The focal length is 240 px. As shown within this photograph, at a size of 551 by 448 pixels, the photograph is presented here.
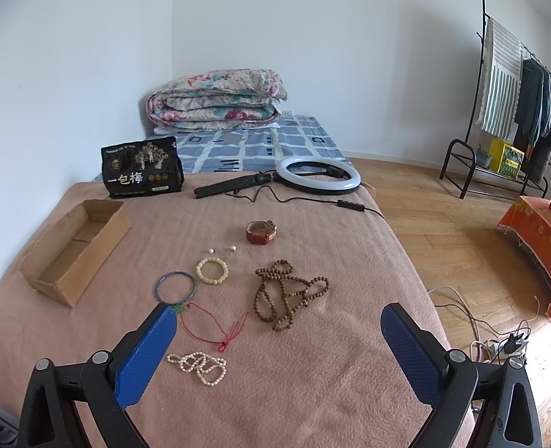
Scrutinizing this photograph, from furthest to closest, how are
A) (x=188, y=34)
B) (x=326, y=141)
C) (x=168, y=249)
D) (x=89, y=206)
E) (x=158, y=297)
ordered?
(x=188, y=34) → (x=326, y=141) → (x=89, y=206) → (x=168, y=249) → (x=158, y=297)

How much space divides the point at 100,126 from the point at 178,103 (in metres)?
0.448

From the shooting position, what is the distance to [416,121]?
5.193ft

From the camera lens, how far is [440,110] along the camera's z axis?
1496 mm

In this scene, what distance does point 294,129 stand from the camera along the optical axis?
1237 mm

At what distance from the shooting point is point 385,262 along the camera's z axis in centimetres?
41.9

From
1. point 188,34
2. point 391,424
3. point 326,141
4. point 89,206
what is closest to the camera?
point 391,424

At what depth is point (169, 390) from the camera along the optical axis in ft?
0.748

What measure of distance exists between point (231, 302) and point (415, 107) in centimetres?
194.3

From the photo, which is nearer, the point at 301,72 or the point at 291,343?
the point at 291,343

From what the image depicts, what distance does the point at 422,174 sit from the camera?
65.32 inches

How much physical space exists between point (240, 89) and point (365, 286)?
1073mm

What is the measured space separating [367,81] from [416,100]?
1.454 ft

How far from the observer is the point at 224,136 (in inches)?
42.86

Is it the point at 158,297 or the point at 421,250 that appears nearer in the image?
the point at 158,297

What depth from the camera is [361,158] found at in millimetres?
1807

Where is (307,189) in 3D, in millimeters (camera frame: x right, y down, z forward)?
(81, -91, 623)

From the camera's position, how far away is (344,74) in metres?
1.420

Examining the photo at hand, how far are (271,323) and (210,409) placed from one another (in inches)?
5.80

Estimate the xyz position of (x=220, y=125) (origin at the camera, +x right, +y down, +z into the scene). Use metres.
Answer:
(-0.289, -0.522, 1.187)

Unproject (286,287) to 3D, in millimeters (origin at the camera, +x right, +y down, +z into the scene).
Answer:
(17, 99, 374)

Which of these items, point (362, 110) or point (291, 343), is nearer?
point (291, 343)

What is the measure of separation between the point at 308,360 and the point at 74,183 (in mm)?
924
